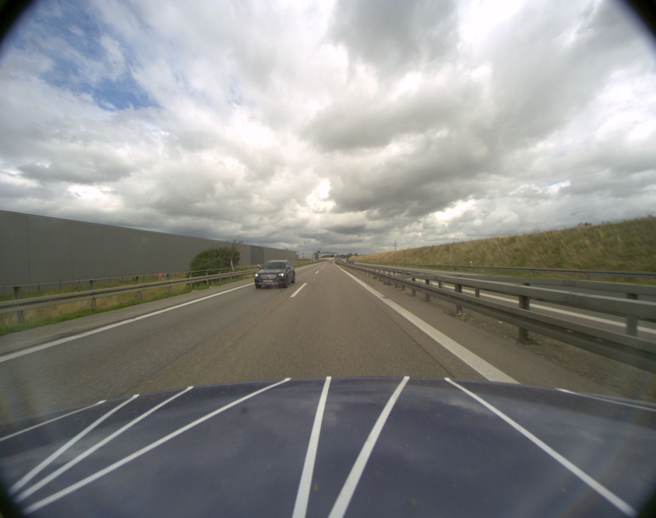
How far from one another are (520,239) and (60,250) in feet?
297

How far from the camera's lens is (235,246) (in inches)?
1107

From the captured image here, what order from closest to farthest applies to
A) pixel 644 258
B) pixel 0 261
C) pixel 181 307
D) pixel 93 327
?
pixel 93 327 < pixel 181 307 < pixel 644 258 < pixel 0 261

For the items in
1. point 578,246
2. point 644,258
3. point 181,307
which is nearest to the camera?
point 181,307

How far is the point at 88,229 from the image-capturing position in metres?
56.6

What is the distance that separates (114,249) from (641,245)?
96644mm

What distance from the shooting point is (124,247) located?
66374 millimetres

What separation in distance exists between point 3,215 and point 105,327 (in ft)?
215

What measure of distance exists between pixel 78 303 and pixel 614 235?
40.8m

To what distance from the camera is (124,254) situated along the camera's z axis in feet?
219

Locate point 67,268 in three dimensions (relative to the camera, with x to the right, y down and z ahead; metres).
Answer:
(-59.31, 1.67, 52.24)

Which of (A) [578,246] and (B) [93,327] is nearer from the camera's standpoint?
(B) [93,327]

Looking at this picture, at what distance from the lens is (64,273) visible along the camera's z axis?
5154cm

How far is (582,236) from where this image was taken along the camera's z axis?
26260mm

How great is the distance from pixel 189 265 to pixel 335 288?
66.0 ft

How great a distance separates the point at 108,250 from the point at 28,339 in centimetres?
7633

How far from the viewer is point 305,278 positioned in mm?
20847

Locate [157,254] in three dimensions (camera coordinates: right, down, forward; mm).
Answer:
(-58392, -2342, 78367)

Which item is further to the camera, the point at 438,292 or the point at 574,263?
the point at 574,263

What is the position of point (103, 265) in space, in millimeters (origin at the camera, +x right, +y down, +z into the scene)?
(-59179, 1100, 60476)

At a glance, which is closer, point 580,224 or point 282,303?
point 282,303

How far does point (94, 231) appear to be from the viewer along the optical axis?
58.1 m

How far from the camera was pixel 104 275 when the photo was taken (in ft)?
197
